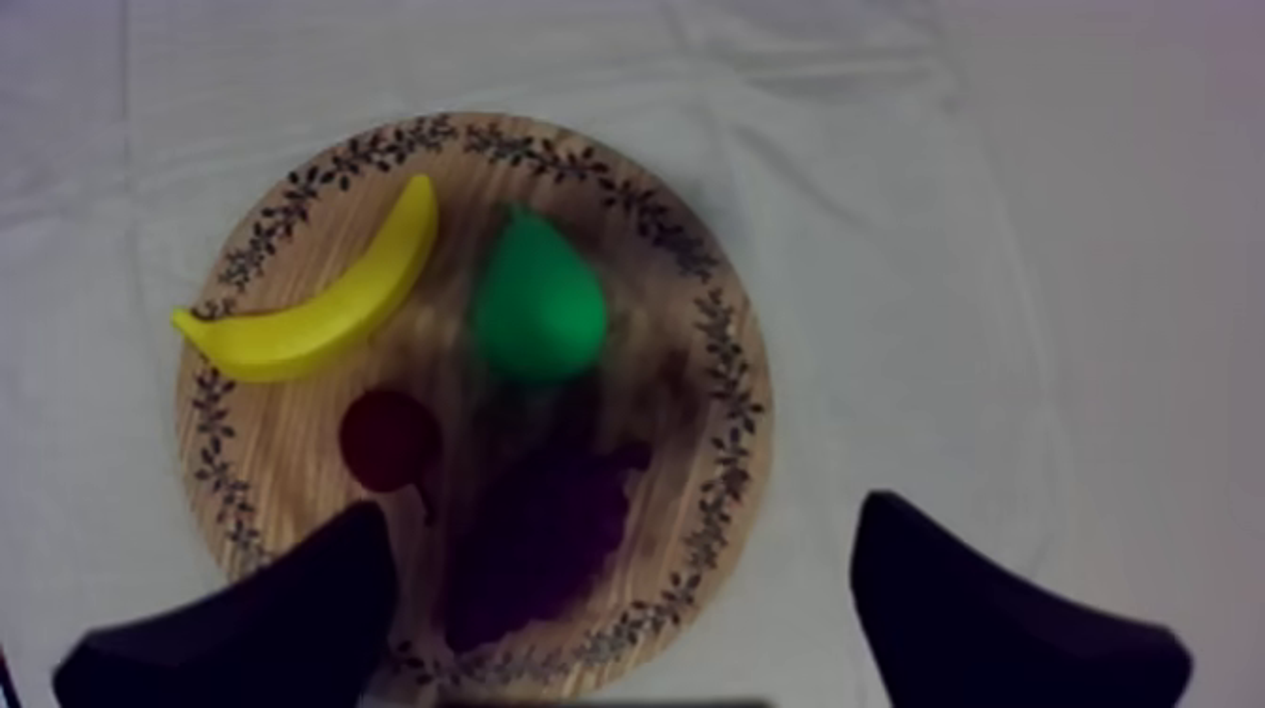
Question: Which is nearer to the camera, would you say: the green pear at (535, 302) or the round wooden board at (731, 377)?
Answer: green pear

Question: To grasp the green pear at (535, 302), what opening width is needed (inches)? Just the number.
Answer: 2.4

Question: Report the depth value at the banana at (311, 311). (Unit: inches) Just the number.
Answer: 12.0

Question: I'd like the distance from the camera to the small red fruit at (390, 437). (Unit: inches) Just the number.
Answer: 12.0

